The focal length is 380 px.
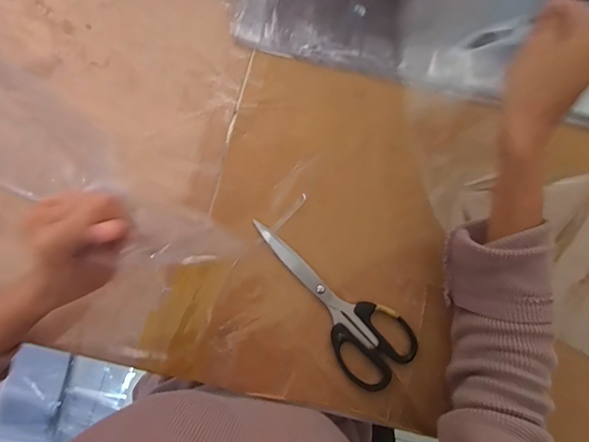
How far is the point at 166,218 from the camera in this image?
14.60 inches

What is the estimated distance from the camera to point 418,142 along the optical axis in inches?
15.45

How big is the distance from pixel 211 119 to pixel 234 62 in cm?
7.0

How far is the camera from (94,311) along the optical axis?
36.3 cm

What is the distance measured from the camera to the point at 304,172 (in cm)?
39.1

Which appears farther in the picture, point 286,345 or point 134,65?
point 134,65

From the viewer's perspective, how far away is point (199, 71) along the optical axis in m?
0.409

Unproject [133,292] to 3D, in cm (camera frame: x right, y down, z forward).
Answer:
(-15.6, 6.9, 36.5)

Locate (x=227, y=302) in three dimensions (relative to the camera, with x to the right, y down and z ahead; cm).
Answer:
(-6.6, 8.0, 36.9)

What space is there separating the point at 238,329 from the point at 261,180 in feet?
0.494

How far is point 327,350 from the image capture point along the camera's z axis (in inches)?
14.14

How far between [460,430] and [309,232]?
8.06 inches

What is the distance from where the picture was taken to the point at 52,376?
43.90 inches

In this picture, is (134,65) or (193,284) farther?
(134,65)

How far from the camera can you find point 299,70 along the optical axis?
1.354 feet

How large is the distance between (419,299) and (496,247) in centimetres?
10.2

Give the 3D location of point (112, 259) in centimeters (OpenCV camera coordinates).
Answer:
(-12.4, 2.6, 25.6)

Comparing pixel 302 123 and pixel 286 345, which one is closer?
pixel 286 345

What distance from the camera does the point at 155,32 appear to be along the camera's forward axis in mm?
417

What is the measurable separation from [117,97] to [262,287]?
25.2 cm

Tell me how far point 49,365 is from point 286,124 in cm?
114.3
